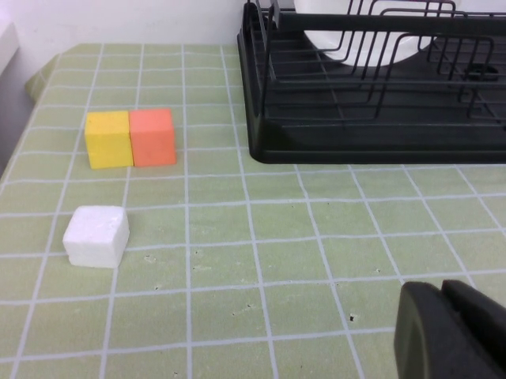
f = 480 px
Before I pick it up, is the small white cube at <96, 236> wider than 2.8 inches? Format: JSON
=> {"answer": false}
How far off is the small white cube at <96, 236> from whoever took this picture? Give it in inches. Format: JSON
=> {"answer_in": 12.6}
